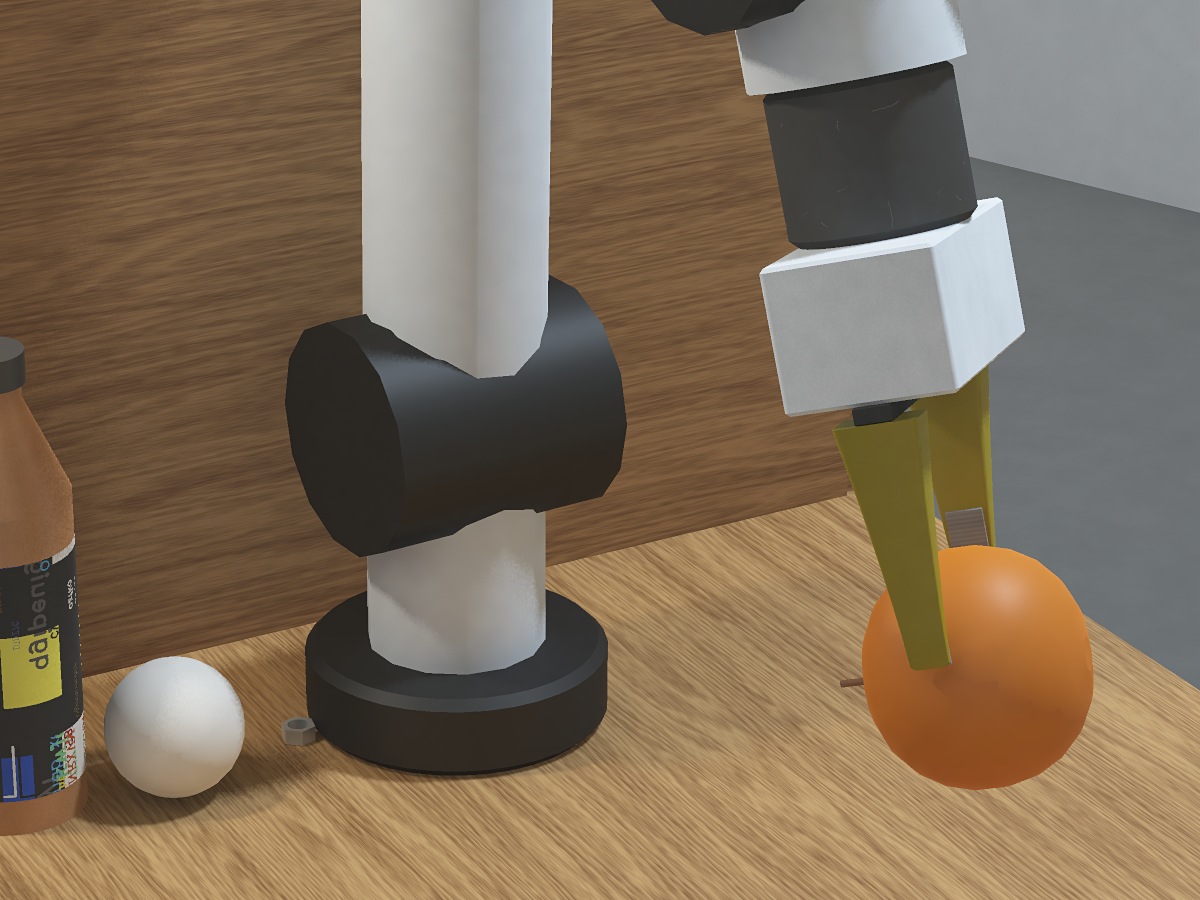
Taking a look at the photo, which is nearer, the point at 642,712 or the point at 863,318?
the point at 863,318

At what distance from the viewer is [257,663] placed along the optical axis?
1637 mm

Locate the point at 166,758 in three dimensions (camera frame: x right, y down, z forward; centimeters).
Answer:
(-17.2, 12.2, 149.2)

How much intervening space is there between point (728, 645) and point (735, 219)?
20.1 centimetres

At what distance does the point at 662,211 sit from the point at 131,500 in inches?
10.93

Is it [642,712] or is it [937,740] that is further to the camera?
[642,712]

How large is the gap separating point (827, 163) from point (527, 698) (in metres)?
0.38

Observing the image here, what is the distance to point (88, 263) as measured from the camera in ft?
5.10

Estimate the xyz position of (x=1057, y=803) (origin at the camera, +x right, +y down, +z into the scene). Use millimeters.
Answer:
(185, 143, 1524)

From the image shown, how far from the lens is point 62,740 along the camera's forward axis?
1.49m

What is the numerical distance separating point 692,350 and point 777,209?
76 mm

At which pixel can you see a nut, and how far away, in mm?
(298, 731), 1563 mm

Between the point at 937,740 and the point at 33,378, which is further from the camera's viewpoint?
the point at 33,378

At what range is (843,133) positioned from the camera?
1.23m

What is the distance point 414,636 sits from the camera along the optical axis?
1547 millimetres

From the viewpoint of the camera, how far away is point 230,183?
1577mm

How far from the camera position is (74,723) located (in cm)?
149.5

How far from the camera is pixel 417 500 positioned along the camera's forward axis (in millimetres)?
1490
